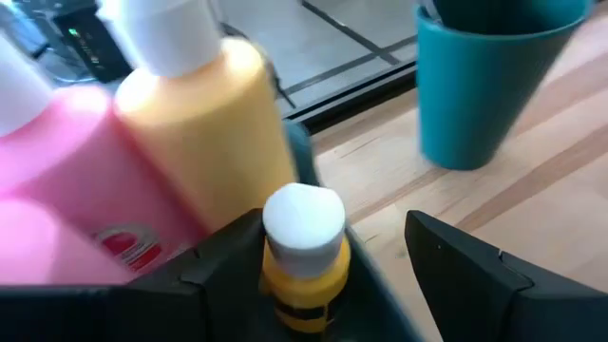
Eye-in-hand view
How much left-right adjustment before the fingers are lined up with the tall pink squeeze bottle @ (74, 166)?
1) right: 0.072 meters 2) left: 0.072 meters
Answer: 2
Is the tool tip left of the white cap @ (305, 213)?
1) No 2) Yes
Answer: 1
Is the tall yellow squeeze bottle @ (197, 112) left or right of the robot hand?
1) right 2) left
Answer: 2
